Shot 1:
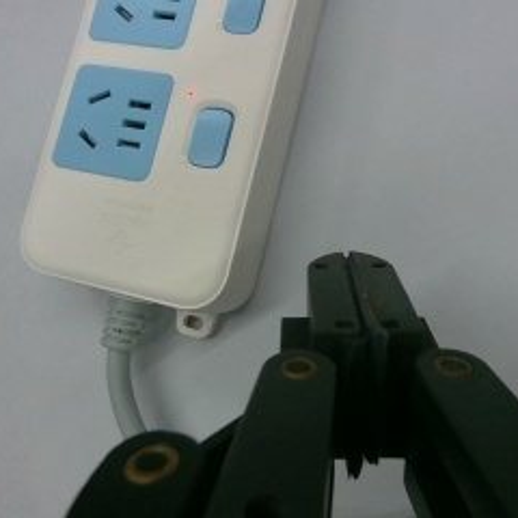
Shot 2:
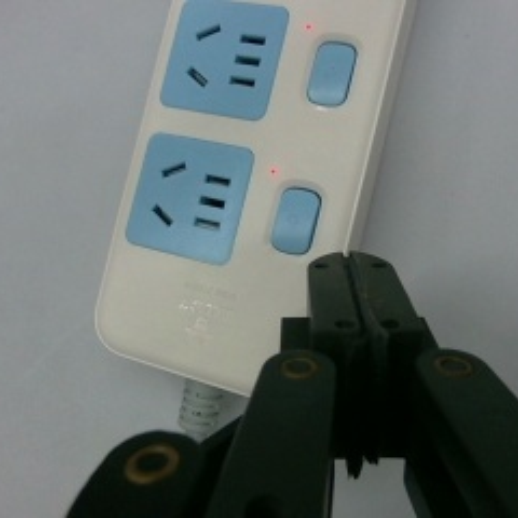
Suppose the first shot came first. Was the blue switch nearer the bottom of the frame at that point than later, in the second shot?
No.

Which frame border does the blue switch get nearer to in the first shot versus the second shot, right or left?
Left.

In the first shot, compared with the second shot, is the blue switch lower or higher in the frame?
Higher.

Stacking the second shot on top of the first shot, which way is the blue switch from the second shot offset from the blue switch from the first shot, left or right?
Right.

